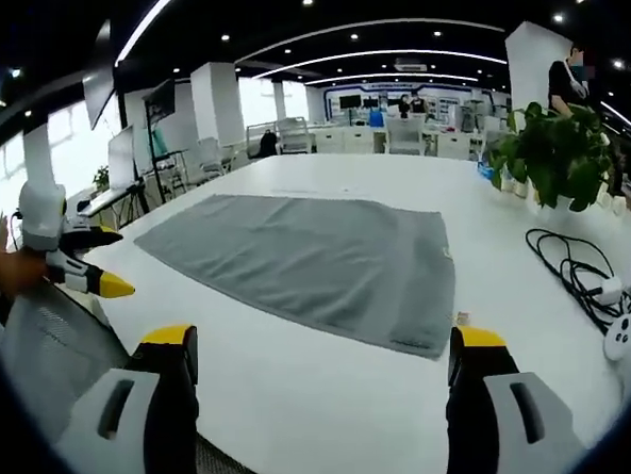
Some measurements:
**what is distance of the point at (304, 80) to the camera
(Unit: cm) Use a full sentence.**
The range from the camera to the point at (304, 80) is 588.9 cm.

**what is distance of the point at (283, 164) to the camera
(Unit: cm) Use a full sentence.**
The range from the camera to the point at (283, 164) is 105.3 cm.

**what is distance of the point at (491, 175) to the camera
(Unit: cm) Use a full sentence.**
The range from the camera to the point at (491, 175) is 60.2 cm.

**what is distance of the point at (354, 119) to the camera
(Unit: cm) Use a full sentence.**
The range from the camera to the point at (354, 119) is 559.6 cm.

